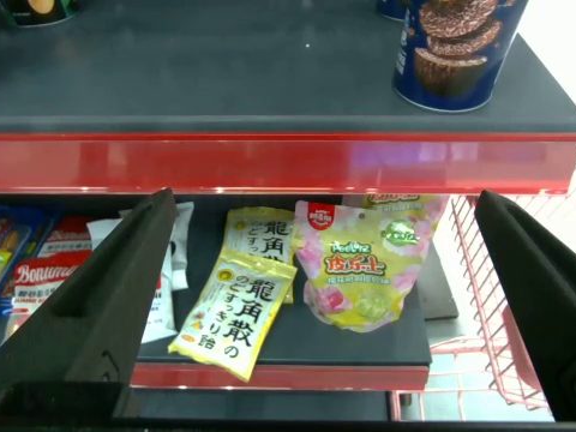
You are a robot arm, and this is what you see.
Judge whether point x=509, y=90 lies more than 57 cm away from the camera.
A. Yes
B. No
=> B.
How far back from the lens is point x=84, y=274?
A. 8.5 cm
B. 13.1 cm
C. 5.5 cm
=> A.
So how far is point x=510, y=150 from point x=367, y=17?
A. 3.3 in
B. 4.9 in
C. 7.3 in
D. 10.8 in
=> C.
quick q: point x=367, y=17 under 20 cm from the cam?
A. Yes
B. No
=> B.
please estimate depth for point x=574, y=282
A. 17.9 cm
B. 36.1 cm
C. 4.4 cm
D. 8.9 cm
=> D.
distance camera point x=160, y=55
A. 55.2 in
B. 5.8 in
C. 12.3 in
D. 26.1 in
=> C.
